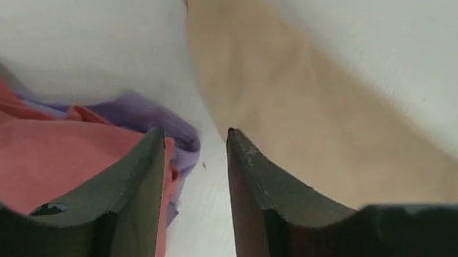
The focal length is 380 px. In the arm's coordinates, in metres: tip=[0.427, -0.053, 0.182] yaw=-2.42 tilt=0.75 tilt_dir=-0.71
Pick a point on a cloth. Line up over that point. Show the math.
Cloth: at (269, 86)
Where the gripper would land: (217, 88)
Gap right in the image ≈ 0.042 m
Gap up in the image ≈ 0.003 m
Image right, in the arm's axes = (cos(yaw), sin(yaw)) = (cos(-2.42), sin(-2.42)) = (-0.751, -0.661)
Image up, in the arm's axes = (-sin(yaw), cos(yaw)) = (0.661, -0.751)
Move = gap right × image right + gap up × image up = 0.042 × (-0.751, -0.661) + 0.003 × (0.661, -0.751) = (-0.030, -0.030) m
Goal = tip + move = (0.427, -0.053) + (-0.030, -0.030) = (0.397, -0.083) m
Distance to move = √((-0.030)² + (-0.030)²) = 0.042 m
Lined up to begin with (within 0.02 m)? 0.042 ≥ 0.02, so no
